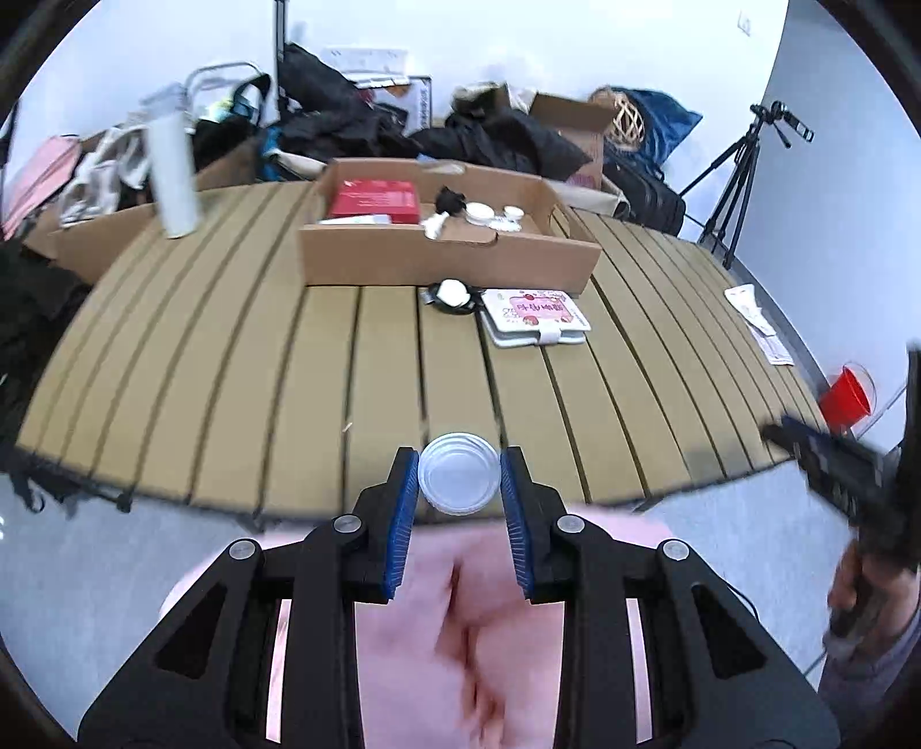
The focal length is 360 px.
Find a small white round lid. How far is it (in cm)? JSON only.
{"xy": [459, 466], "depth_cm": 11.8}
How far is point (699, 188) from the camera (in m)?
1.027
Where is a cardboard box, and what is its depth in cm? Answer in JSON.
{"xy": [337, 256], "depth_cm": 31.5}
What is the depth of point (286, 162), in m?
0.563
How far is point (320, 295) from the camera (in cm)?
33.1
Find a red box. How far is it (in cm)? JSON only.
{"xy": [395, 199], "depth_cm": 40.5}
